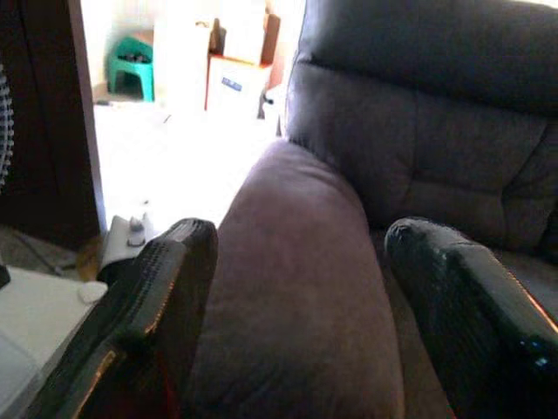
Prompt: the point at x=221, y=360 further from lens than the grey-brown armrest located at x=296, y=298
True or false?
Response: False.

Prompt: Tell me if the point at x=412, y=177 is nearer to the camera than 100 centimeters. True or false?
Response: True.

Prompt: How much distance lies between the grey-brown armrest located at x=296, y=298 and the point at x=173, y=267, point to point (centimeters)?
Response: 32.5

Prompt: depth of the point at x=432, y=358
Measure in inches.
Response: 3.1

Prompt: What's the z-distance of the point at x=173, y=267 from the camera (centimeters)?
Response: 6.8

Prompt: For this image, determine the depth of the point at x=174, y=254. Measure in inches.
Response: 2.8

